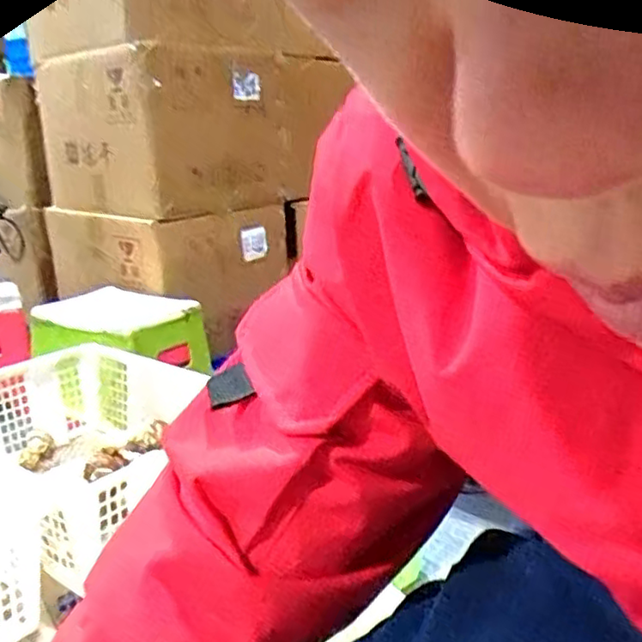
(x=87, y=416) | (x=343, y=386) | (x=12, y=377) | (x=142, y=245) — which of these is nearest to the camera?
(x=343, y=386)

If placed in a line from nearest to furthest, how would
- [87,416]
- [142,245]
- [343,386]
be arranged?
1. [343,386]
2. [87,416]
3. [142,245]

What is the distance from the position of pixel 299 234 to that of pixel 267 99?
0.35 meters

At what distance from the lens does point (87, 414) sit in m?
1.18

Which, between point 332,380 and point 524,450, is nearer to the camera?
point 524,450

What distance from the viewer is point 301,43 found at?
1.68m

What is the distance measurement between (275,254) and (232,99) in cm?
39.6

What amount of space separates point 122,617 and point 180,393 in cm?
104.8

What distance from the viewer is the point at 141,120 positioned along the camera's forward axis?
55.10 inches

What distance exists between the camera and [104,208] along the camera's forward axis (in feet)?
5.17

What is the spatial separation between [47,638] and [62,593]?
0.426 feet

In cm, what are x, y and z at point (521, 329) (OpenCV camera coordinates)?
(6.1, 0.2, 19.6)

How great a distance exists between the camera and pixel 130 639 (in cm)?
27.0

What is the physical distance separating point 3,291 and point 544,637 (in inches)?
62.78

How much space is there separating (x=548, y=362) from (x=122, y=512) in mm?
679

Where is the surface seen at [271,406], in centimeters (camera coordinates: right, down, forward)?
(-2.0, 3.5, 26.9)

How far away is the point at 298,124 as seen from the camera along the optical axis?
1.72 metres

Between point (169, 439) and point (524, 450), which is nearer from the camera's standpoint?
point (524, 450)

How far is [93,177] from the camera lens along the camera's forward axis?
1.56 metres

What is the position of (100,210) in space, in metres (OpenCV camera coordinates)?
(-0.537, -0.269, 1.579)

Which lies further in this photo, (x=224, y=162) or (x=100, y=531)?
(x=224, y=162)

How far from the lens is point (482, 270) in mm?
206

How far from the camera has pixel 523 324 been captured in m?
0.20
